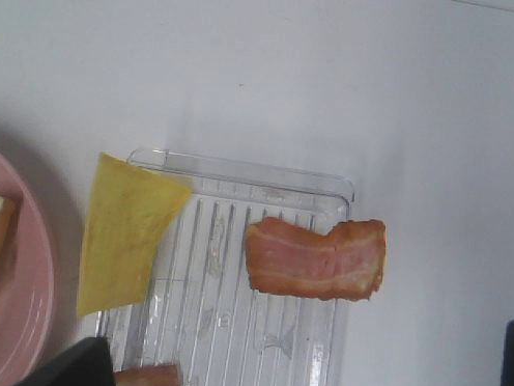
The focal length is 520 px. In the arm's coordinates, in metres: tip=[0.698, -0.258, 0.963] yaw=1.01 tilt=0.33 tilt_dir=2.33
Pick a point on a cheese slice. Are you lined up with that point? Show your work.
Cheese slice: at (134, 202)
Spot straight below the gripper: (265, 261)
Error right in the image ≈ -0.074 m
Error up in the image ≈ 0.037 m
Image right, in the arm's axes = (cos(yaw), sin(yaw)) = (cos(1.01), sin(1.01)) = (0.532, 0.847)
Image up, in the arm's axes = (-sin(yaw), cos(yaw)) = (-0.847, 0.532)
Move = error right × image right + error up × image up = -0.074 × (0.532, 0.847) + 0.037 × (-0.847, 0.532) = (-0.071, -0.043) m
Goal = tip + move = (0.698, -0.258) + (-0.071, -0.043) = (0.627, -0.301) m
Length of the move = √((-0.071)² + (-0.043)²) = 0.083 m
Lined up (within 0.02 m)? 0.083 ≥ 0.02, so no
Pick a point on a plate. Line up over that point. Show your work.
Plate: at (7, 339)
Spot straight below the gripper: (265, 261)
Error right in the image ≈ -0.156 m
Error up in the image ≈ -0.046 m
Image right, in the arm's axes = (cos(yaw), sin(yaw)) = (cos(1.01), sin(1.01)) = (0.532, 0.847)
Image up, in the arm's axes = (-sin(yaw), cos(yaw)) = (-0.847, 0.532)
Move = error right × image right + error up × image up = -0.156 × (0.532, 0.847) + (-0.046) × (-0.847, 0.532) = (-0.044, -0.157) m
Goal = tip + move = (0.698, -0.258) + (-0.044, -0.157) = (0.654, -0.415) m
Length of the move = √((-0.044)² + (-0.157)²) = 0.163 m
Lined up before moving (within 0.02 m)? 0.163 ≥ 0.02, so no
